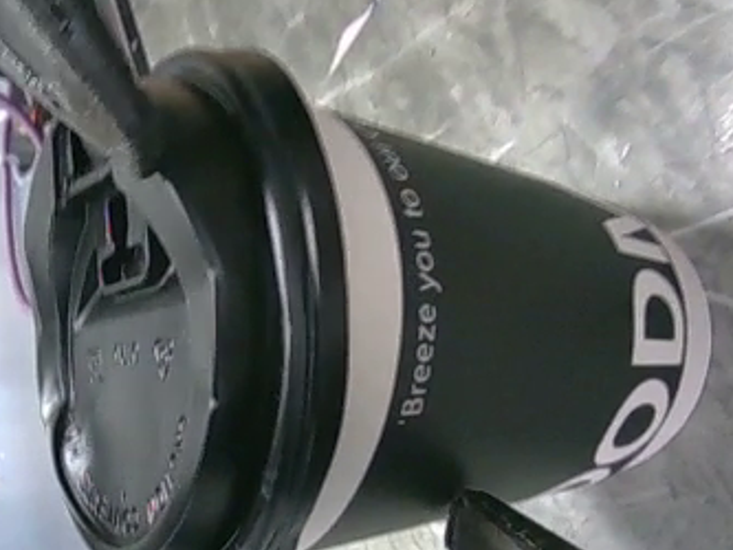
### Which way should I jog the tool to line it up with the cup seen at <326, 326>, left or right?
right

